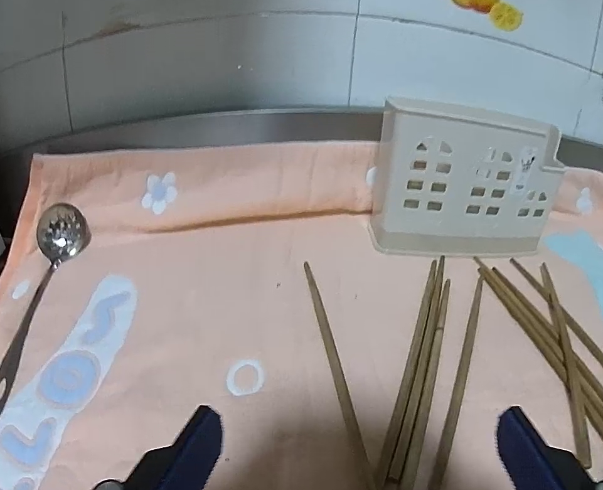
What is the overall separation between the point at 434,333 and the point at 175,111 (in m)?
0.351

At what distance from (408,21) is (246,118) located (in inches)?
8.08

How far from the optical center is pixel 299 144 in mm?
400

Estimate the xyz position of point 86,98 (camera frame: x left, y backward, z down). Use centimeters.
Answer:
(25.1, -37.7, -17.6)

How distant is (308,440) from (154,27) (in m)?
0.412

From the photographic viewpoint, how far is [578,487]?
0.054 m

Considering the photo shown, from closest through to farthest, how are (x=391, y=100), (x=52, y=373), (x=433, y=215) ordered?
(x=52, y=373) → (x=391, y=100) → (x=433, y=215)

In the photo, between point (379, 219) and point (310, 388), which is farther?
point (379, 219)

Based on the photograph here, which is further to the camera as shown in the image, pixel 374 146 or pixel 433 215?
pixel 374 146

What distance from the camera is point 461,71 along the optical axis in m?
0.397

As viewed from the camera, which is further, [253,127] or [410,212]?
[253,127]

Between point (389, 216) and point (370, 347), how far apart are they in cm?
13.8

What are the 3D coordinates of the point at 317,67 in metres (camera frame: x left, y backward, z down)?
(-0.011, -0.392, -0.195)

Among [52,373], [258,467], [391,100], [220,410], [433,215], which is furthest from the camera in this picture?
[433,215]

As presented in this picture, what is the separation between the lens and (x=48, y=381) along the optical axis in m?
0.234

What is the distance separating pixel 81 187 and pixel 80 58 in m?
0.151

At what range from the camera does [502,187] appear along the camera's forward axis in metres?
0.327

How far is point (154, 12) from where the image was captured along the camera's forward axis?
0.338 metres

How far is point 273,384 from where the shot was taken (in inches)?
9.29

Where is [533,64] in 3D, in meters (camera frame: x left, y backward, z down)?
(-0.277, -0.388, -0.243)

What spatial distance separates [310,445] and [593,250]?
43.3 cm

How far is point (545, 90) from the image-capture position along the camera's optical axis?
40.5cm

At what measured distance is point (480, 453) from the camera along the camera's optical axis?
0.185 m
